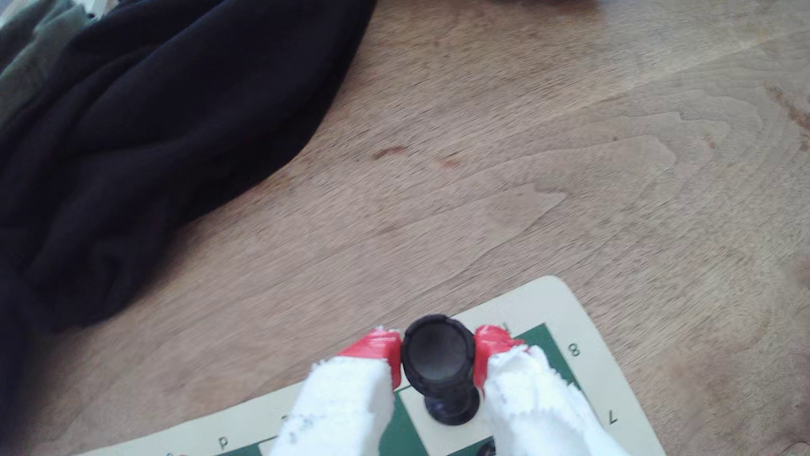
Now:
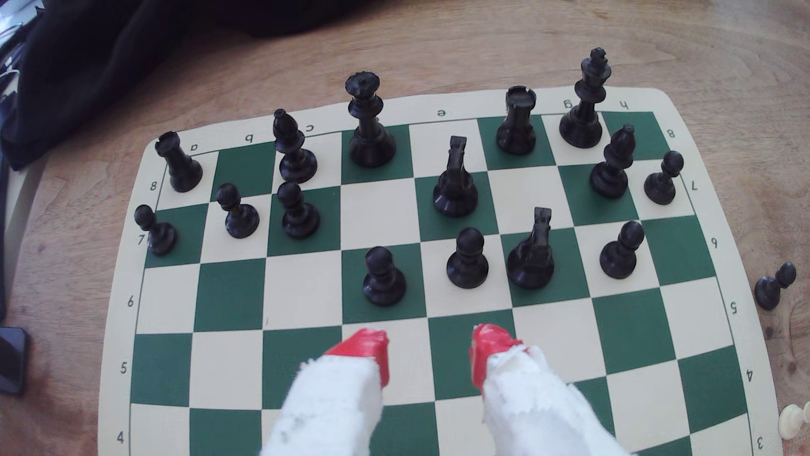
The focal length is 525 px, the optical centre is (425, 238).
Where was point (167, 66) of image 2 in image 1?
[30, 365]
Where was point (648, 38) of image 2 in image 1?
[525, 173]
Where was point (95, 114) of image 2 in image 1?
[2, 431]
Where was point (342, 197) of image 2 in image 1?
out of view
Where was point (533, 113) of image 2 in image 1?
hidden
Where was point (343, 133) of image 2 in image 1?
out of view
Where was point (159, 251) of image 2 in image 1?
out of view
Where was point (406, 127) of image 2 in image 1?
[255, 448]
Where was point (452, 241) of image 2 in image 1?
out of view
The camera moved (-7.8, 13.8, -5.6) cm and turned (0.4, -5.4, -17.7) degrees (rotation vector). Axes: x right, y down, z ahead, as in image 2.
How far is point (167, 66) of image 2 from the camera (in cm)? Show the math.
In image 1: (30, 365)
Lens distortion: too large to triangulate
Depth by eye ~ 33.1 cm
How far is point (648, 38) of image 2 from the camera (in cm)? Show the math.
In image 1: (525, 173)
Lens distortion: too large to triangulate
Depth by eye ~ 32.7 cm
